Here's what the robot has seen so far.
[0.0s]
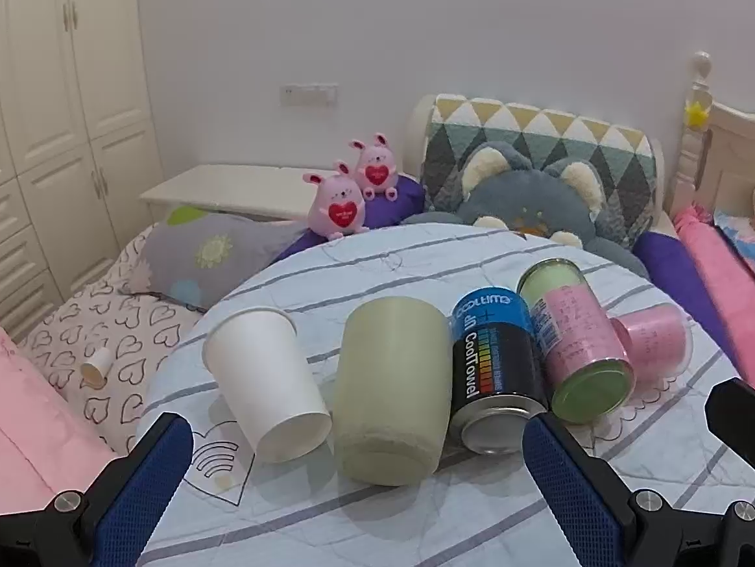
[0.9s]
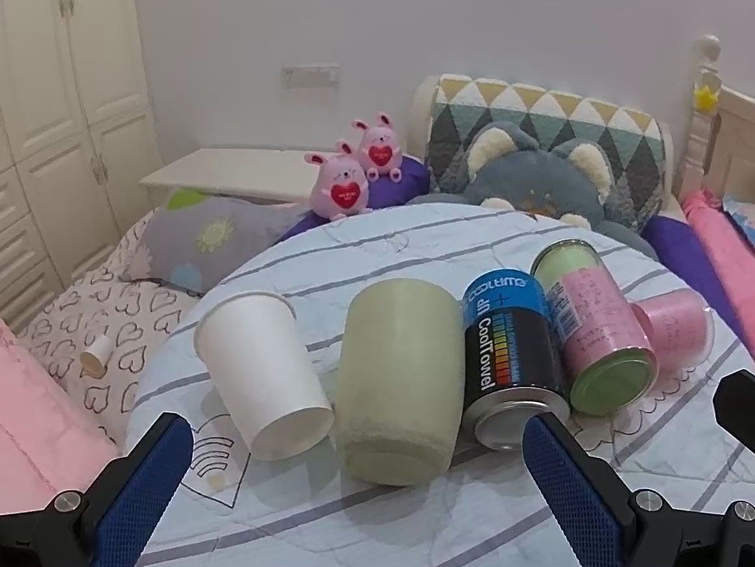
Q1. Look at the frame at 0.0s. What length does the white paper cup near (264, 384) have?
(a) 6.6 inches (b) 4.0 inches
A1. b

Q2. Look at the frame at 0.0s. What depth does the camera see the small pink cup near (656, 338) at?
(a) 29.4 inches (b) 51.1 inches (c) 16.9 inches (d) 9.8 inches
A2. d

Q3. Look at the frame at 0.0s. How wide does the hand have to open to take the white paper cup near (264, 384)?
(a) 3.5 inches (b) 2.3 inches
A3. b

